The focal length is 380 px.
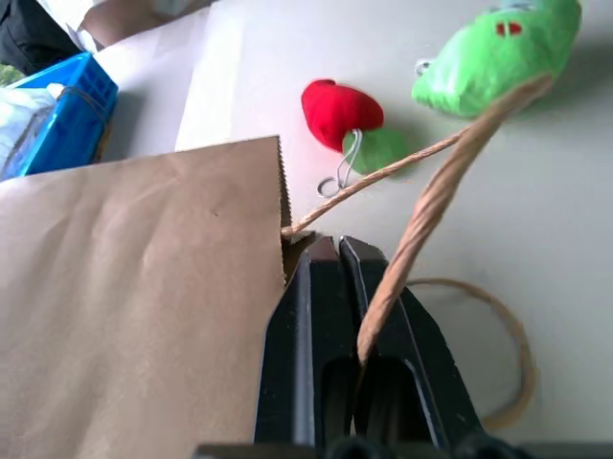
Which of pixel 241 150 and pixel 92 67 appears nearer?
pixel 241 150

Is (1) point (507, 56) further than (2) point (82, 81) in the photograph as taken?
No

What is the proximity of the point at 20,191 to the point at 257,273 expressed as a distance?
0.456 feet

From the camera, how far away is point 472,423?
56 millimetres

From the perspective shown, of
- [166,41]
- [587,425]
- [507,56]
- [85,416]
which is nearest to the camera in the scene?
[85,416]

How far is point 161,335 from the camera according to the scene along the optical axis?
112 mm

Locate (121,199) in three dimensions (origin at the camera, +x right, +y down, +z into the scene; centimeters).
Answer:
(-7.8, -1.3, 15.9)

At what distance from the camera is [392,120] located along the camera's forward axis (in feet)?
0.887

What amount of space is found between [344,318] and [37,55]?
0.888 meters

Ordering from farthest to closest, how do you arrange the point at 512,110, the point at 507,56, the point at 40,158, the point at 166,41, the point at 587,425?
the point at 166,41, the point at 40,158, the point at 507,56, the point at 587,425, the point at 512,110

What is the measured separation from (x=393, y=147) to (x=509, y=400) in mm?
155

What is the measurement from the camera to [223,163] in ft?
0.518

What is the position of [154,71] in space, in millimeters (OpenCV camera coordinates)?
(-195, -204, 486)

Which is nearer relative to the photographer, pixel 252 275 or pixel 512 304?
pixel 252 275

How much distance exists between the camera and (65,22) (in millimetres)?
671

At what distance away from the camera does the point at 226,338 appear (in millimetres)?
105

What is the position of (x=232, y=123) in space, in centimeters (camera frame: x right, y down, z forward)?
(-6.7, -9.6, 34.3)

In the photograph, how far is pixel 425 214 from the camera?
0.060 m

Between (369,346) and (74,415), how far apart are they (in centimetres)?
9.2

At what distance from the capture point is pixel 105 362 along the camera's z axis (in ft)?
0.366

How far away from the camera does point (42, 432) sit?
0.337 feet

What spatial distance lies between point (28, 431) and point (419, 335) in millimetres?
111

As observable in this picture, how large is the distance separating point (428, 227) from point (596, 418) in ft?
0.455
